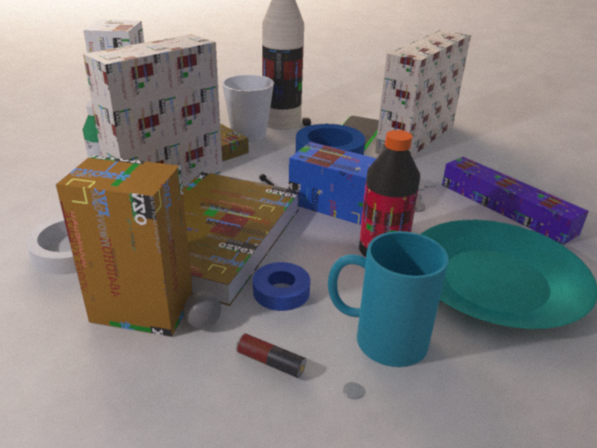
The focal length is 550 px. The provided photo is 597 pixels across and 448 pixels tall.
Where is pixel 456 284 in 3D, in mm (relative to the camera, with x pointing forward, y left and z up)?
(660, -189, -73)

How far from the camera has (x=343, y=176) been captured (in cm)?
74.9

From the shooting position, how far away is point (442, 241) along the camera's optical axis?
28.38 inches

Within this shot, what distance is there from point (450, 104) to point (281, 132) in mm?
319

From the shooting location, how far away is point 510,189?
0.79 meters

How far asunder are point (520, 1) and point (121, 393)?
2.26 m

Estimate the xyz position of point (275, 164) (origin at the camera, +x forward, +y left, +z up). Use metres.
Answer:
(0.929, 0.039, 0.101)

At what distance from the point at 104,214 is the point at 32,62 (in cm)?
106.3

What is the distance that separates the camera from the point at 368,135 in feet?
3.35

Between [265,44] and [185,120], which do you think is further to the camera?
[265,44]

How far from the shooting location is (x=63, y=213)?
51.5 centimetres

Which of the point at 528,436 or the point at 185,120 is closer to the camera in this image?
the point at 528,436

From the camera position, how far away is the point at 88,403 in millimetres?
499

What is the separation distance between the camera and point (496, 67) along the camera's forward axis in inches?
56.77

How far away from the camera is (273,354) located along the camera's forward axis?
20.99 inches

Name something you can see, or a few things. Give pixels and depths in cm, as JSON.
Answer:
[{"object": "bottle", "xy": [390, 190], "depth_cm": 64.4}, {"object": "box", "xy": [128, 241], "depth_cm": 51.7}, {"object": "battery", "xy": [271, 355], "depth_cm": 53.3}, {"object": "cup", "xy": [248, 104], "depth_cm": 95.3}]

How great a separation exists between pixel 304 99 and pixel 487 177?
0.50m

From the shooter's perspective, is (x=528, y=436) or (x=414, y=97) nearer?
(x=528, y=436)
